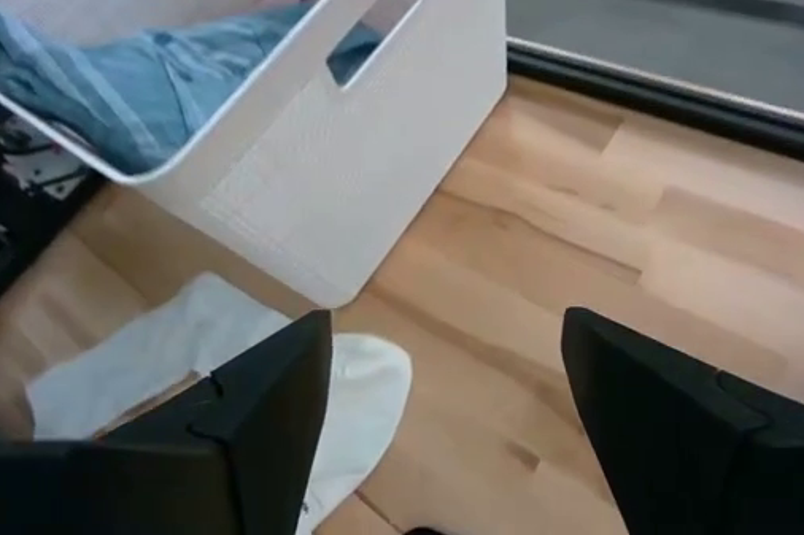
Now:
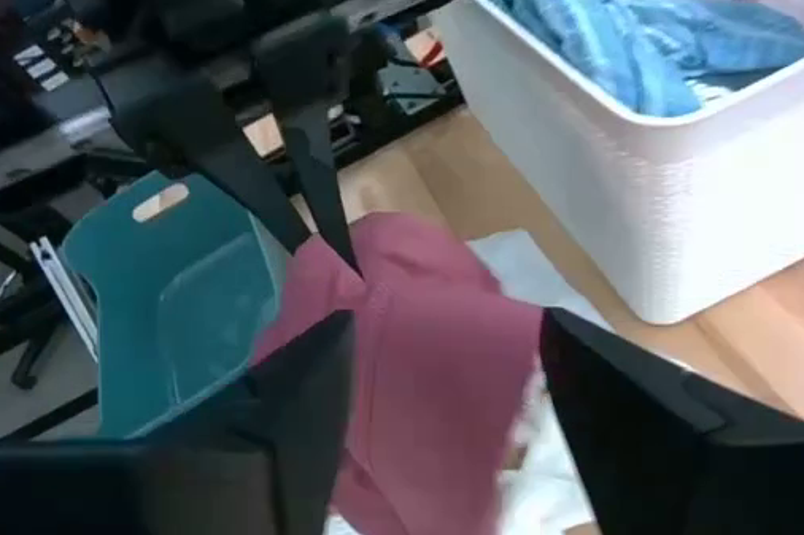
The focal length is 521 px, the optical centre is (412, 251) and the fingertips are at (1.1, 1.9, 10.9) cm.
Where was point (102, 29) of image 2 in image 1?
out of view
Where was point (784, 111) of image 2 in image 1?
[274, 121]
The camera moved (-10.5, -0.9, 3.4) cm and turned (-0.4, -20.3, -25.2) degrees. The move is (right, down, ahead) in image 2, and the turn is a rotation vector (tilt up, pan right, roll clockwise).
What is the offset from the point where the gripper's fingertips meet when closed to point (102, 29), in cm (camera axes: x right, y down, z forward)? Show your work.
Same point in image 1: out of view, so can't triangulate
Estimated depth ≈ 14.1 cm
Right of the camera = (x - centre x) × depth / focal length = (102 - 412) × 14.1 / 521 = -8.4 cm
Down from the camera = (y - centre y) × depth / focal length = (29 - 251) × 14.1 / 521 = -6.0 cm
Offset = (right, down, depth) - fingertips = (-8.4, -6.0, 14.1) - (1.1, 1.9, 10.9) = (-9.5, -7.9, 3.2) cm
Between the fingers? no
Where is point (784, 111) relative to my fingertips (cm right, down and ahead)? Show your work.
Same point in image 1: (274, 121)
Lens distortion: small
Corrected for the turn = (274, 121) rotated by (0.4, 20.3, 25.2) degrees = (524, 113)
Disparity in x = 524 - 784 = -260 px
Pixels from centre = 524 - 412 = 112 px
Depth = (focal length × move right - pixels from centre × move ahead) / disparity = (521 × (-10.5) - 112 × 3.4) / (-260) = (-5470.5 - 380.8) / (-260) = -5851.3 / (-260) = 22.5 cm
Right of the camera ≈ 16.3 cm
Down from the camera ≈ -6.1 cm
Offset = (right, down, depth) - fingertips = (16.3, -6.1, 22.5) - (1.1, 1.9, 10.9) = (15.2, -8.0, 11.6) cm
Between the fingers? no
